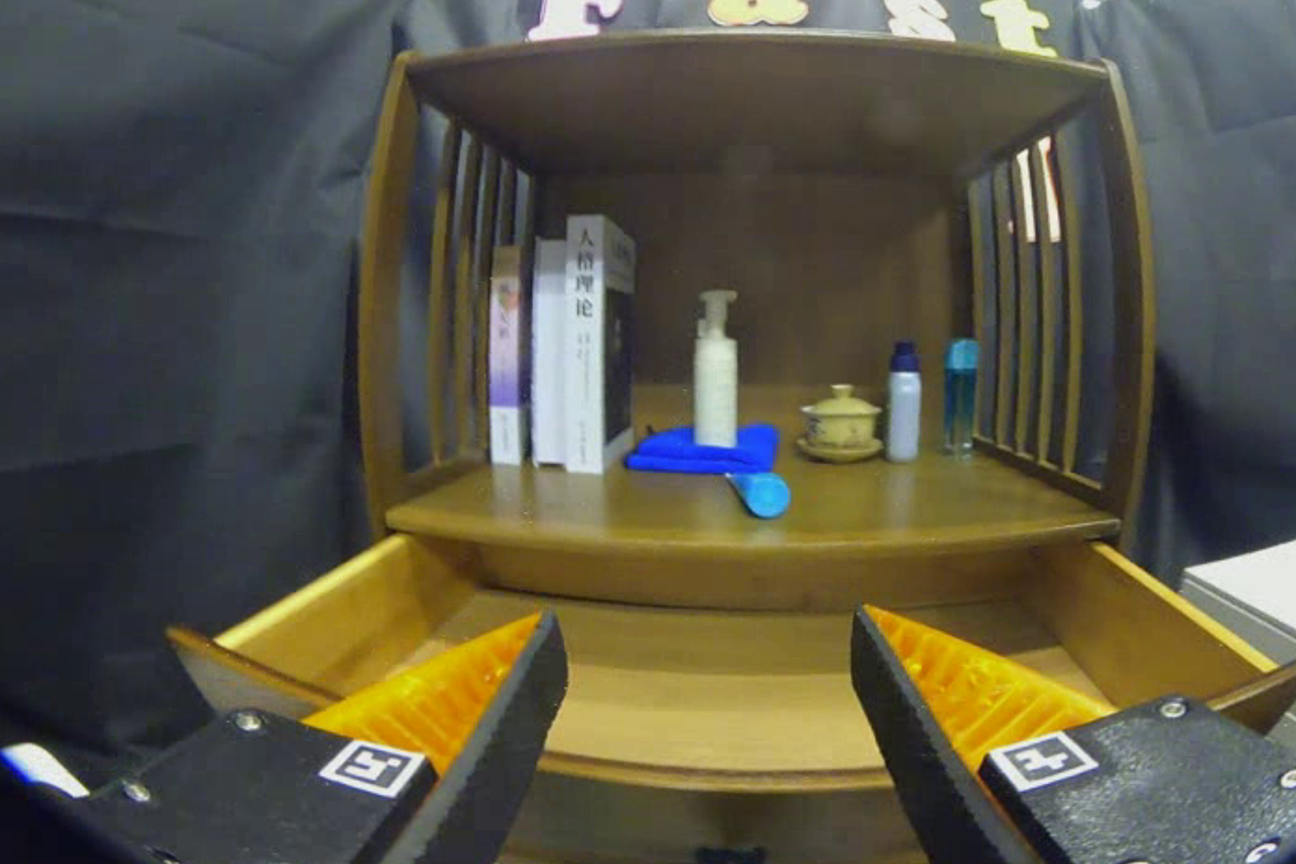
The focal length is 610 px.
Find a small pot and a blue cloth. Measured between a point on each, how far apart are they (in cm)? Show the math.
Small pot: at (837, 416), depth ≈ 58.4 cm
Blue cloth: at (661, 453), depth ≈ 56.8 cm
Gap in the image plane ≈ 17.4 cm
Depth gap = 58.4 − 56.8 = 1.6 cm
Total distance = √(gap in the image plane² + depth gap²) = √(17.4² + 1.6²) = 17.5 cm
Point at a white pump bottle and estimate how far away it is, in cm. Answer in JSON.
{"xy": [712, 351], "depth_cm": 60.2}
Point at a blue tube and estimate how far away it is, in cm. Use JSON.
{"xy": [762, 490], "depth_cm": 42.3}
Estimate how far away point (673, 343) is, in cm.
70.9
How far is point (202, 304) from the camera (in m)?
0.709
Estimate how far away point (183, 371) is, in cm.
67.7
